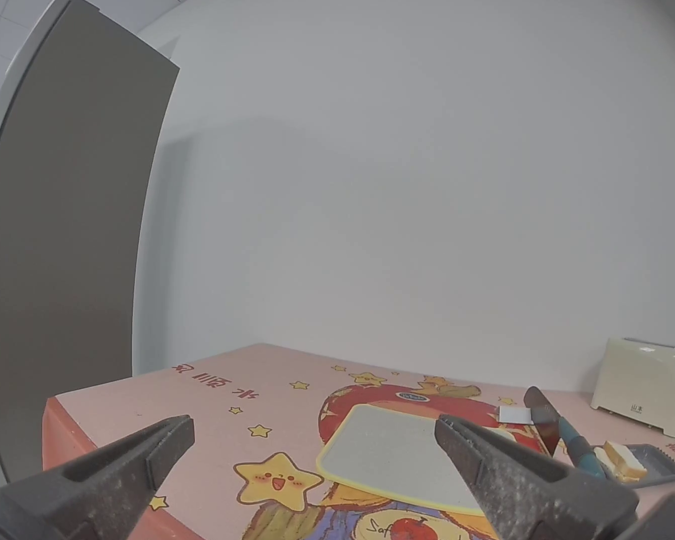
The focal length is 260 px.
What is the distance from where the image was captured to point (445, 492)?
19.9cm

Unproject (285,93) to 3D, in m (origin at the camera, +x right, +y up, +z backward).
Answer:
(-0.178, 0.663, -0.863)

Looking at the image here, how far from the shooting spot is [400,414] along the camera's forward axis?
0.392 metres

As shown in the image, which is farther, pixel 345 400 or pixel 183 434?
pixel 345 400

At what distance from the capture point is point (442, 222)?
664mm

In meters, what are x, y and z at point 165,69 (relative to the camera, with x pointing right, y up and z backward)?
(-0.557, 0.705, -0.650)

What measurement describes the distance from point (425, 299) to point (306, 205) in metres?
0.432

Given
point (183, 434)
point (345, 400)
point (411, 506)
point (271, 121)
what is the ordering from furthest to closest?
1. point (271, 121)
2. point (345, 400)
3. point (411, 506)
4. point (183, 434)

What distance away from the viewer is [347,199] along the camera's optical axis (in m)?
0.743

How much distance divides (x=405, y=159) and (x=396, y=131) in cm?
10.0

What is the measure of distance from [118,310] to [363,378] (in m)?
0.722

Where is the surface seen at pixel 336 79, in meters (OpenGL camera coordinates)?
(0.013, 0.673, -0.815)

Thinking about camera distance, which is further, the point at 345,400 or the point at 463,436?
the point at 345,400

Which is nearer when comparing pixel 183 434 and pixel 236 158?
pixel 183 434

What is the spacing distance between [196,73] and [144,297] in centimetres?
113.8

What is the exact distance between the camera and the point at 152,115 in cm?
65.0

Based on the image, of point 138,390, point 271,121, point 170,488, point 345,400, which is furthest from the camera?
point 271,121

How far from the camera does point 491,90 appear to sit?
667 millimetres

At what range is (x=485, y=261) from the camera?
2.041ft

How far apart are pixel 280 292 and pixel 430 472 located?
2.005 feet

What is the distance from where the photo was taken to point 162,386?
341mm

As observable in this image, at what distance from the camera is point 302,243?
2.496ft

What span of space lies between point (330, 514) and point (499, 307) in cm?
60.5
